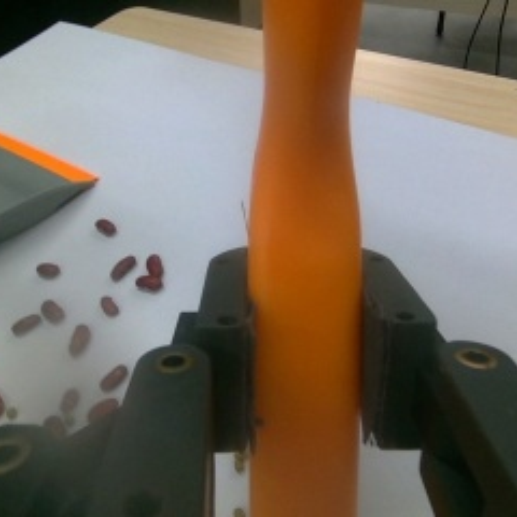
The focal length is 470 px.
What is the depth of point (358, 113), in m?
0.336
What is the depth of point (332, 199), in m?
0.081
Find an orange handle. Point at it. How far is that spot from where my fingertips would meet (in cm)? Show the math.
Where the fingertips would meet: at (290, 293), depth ≈ 11.2 cm
Orange handle: at (302, 240), depth ≈ 8.1 cm
Forward = object depth - fingertip depth = 8.1 - 11.2 = -3.1 cm
Right of the fingertips ≈ 0.0 cm
Down from the fingertips ≈ -1.2 cm
Straight-line distance = sqrt(forward^2 + right^2 + down^2) = sqrt((-3.1)^2 + 0.0^2 + (-1.2)^2) = 3.3 cm
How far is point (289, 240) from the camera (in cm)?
8.2
